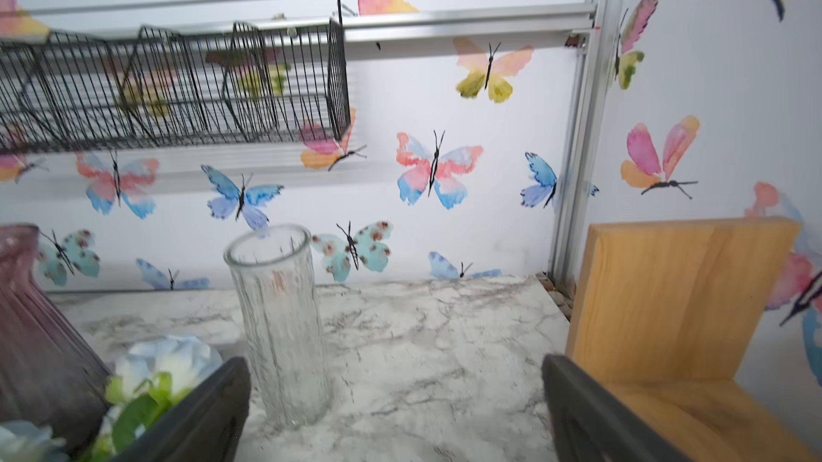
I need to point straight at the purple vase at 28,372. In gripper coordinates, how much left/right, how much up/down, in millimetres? 321mm to the left, then 158mm down
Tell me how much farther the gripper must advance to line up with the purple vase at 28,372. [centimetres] 11.4cm
